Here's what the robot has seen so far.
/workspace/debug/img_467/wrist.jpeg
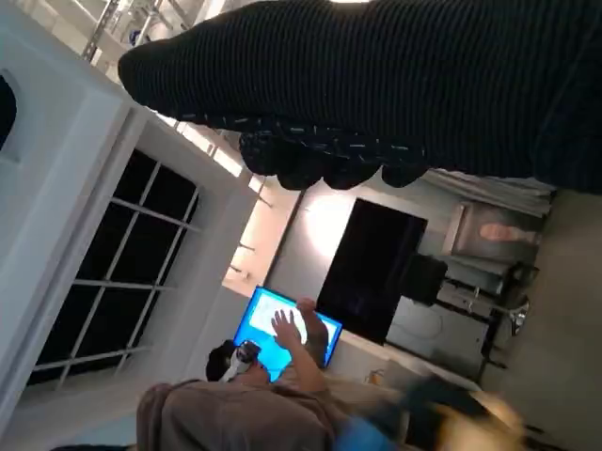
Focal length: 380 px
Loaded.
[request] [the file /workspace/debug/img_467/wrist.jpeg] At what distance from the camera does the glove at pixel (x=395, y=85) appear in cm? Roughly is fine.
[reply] The depth is 7 centimetres.
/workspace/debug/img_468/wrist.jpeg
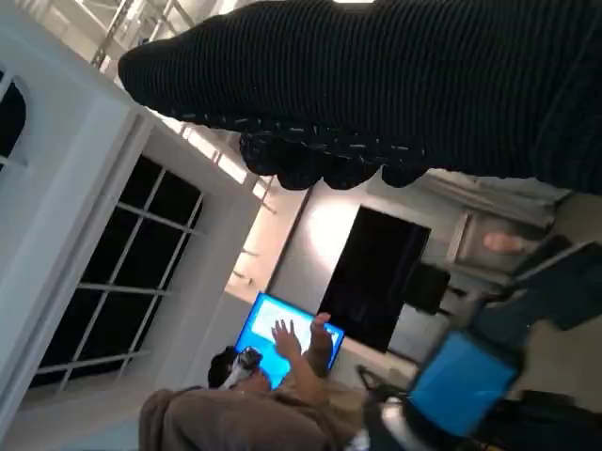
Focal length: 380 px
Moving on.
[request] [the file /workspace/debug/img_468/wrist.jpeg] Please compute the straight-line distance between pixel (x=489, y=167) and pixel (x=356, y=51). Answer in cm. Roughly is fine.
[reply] 3 centimetres
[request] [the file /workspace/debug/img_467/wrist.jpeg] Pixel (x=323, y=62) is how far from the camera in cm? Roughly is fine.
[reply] Pixel (x=323, y=62) sits about 7 centimetres away.
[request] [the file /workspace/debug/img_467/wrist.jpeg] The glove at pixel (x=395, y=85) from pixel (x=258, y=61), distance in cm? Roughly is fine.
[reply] 3 centimetres
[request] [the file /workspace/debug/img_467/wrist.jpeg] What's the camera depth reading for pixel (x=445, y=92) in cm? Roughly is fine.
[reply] Estimated at 6 centimetres.
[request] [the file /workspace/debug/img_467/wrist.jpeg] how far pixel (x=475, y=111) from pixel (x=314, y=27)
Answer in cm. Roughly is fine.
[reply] It comes to 3 centimetres.
